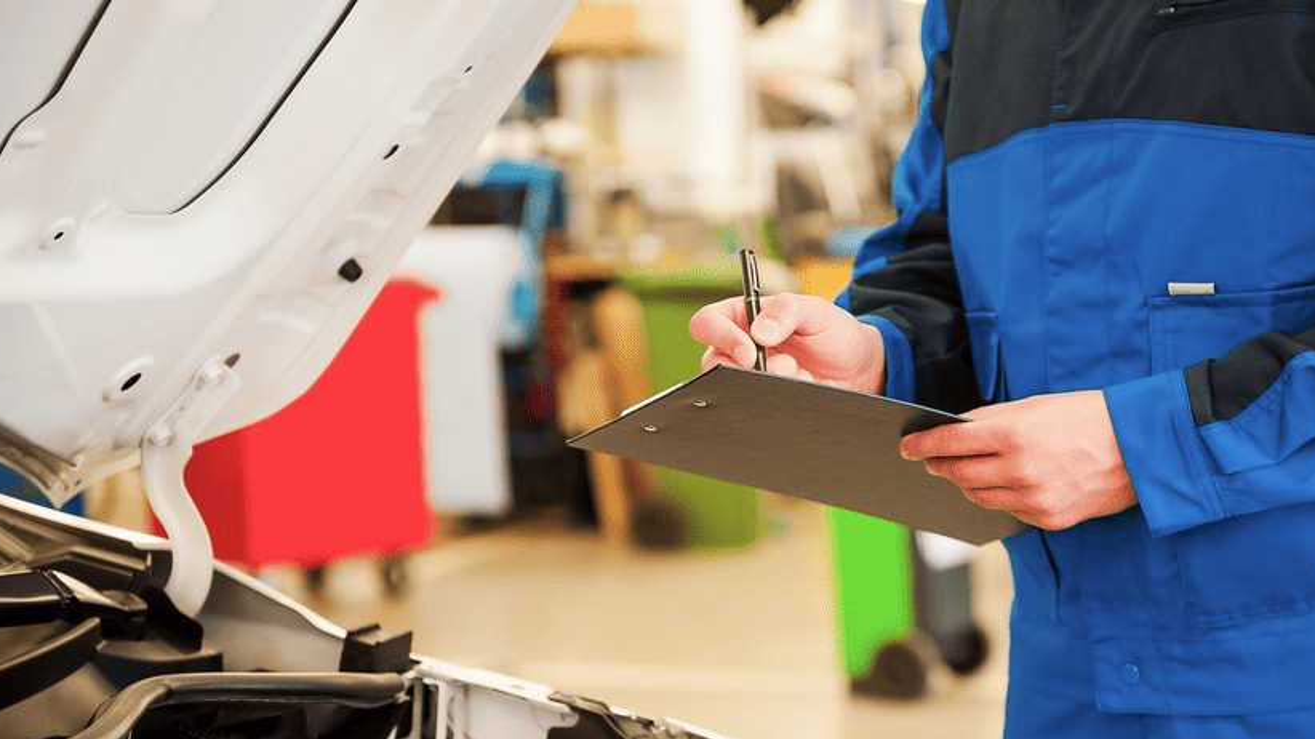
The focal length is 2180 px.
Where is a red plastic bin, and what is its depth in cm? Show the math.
Position in the image: (330, 455)
Endpoints: (240, 563), (439, 295)
Size in the image = sqrt((439 - 240)^2 + (563 - 295)^2) = 334 px
Physical size: about 62.4 cm
Depth = focal length * physical size / size in the image = 2180 * 62.4 / 334 = 407.3 cm
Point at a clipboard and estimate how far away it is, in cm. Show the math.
Position in the image: (800, 448)
Endpoints: (573, 439), (1027, 525)
Size in the image = sqrt((1027 - 573)^2 + (525 - 439)^2) = 462 px
Physical size: about 30.3 cm
Depth = focal length * physical size / size in the image = 2180 * 30.3 / 462 = 143.0 cm
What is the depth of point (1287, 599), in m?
1.398
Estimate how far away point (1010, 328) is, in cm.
149.9
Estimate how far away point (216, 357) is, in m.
1.548
